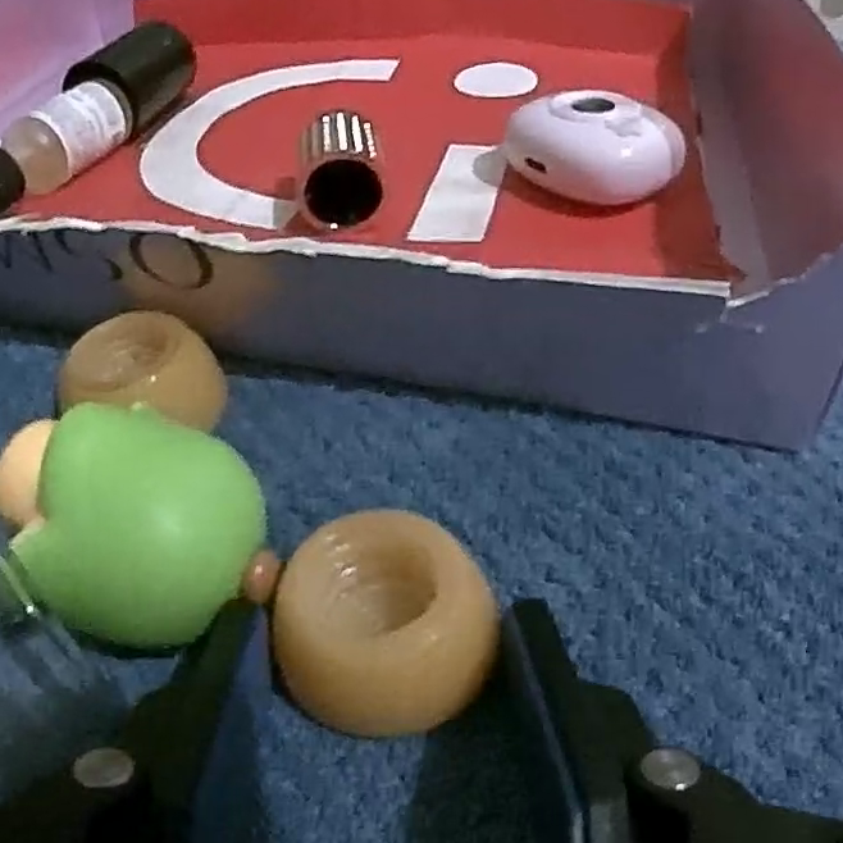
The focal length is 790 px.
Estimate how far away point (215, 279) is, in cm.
15.4
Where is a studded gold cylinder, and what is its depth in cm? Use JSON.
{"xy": [340, 185], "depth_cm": 21.0}
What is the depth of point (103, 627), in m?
0.11
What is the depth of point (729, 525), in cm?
14.0
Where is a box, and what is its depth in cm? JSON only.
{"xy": [796, 185], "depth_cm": 17.5}
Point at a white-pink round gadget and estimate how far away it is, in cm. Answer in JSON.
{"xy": [582, 145], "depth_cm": 20.0}
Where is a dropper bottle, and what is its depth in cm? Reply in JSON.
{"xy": [119, 92], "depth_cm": 25.2}
